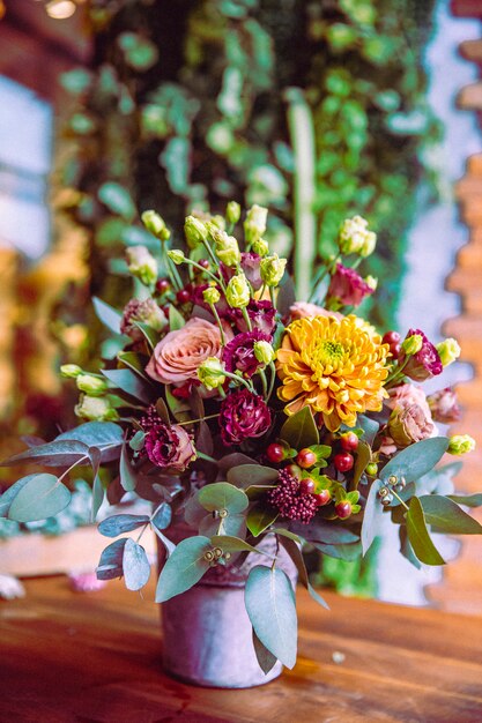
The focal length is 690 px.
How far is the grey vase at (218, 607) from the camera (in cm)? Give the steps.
Edges: (263, 537), (263, 685)
Physical span ≈ 17.0 cm
Apparent span = 685 − 537 = 148 px
Distance from the camera = focal length × physical span / apparent span = 690 × 17.0 / 148 = 79.3 cm
